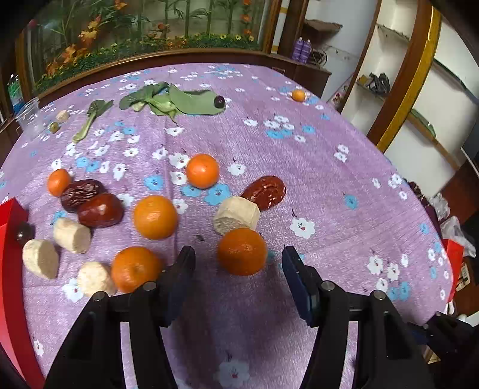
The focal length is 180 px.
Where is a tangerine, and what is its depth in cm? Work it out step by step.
Pixel: (242, 251)
Edges: (217, 251), (267, 251)
Span in pixels = 267 - 217 = 50 px
True span ≈ 3.3 cm
Depth = focal length * true span / span in pixels = 180 * 3.3 / 50 = 11.9 cm
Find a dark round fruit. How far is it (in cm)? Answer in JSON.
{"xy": [218, 100], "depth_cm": 27.5}
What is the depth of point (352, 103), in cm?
100.7
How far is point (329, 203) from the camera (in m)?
0.188
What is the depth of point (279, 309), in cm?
11.7
